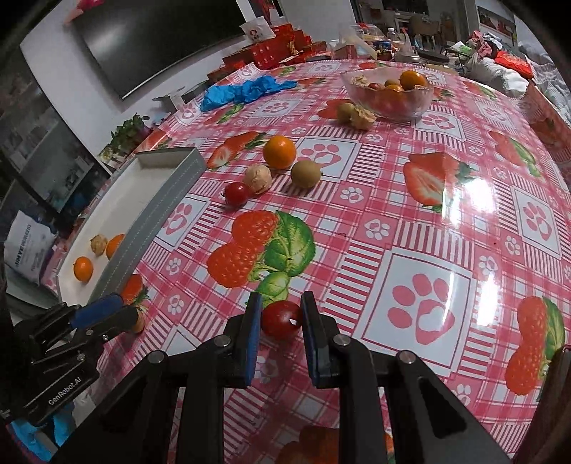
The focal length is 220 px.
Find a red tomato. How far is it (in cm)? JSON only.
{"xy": [280, 316], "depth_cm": 10.8}
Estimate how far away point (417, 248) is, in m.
0.134
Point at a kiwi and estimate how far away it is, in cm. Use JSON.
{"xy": [306, 174], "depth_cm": 18.2}
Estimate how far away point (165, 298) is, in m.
0.180
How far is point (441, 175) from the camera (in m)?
0.158
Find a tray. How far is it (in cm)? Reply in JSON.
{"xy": [155, 181], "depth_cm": 30.4}
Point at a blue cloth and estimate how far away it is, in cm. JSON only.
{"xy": [250, 91], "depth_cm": 38.3}
